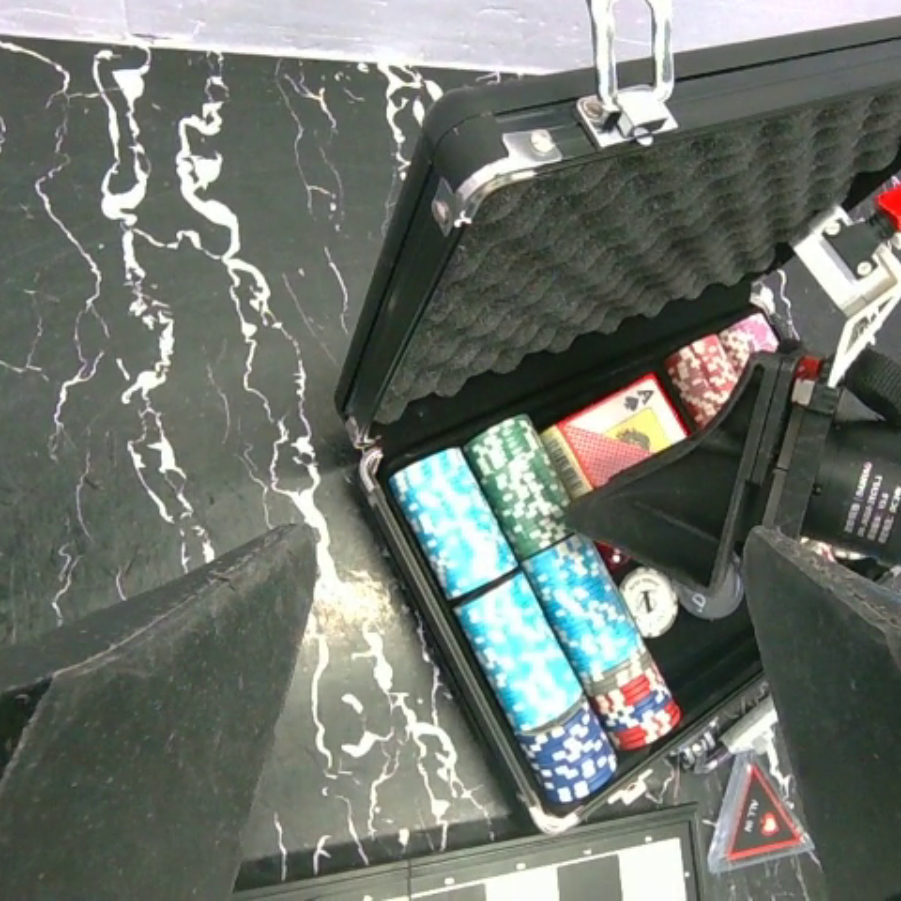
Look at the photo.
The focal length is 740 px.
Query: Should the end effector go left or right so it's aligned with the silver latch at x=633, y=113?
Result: right
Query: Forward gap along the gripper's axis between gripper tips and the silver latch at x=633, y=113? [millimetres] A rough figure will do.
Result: around 108 mm
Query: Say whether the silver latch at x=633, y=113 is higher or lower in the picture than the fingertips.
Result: higher
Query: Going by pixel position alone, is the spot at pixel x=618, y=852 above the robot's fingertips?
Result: no
